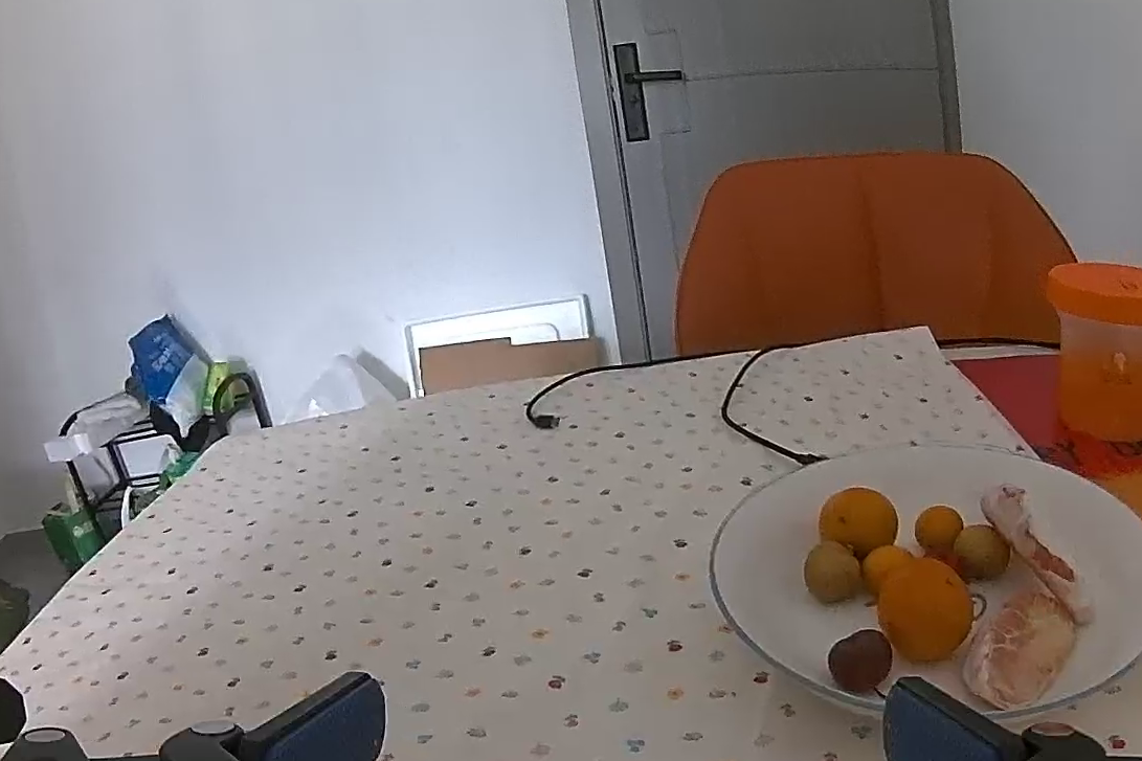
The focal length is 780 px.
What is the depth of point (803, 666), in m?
0.288
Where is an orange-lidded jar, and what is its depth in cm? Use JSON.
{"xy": [1121, 314], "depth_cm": 40.7}
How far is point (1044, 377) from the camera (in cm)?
56.2
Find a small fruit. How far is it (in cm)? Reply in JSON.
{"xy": [859, 517], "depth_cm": 34.7}
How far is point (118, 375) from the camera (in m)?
1.921
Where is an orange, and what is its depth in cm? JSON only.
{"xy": [923, 612], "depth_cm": 28.8}
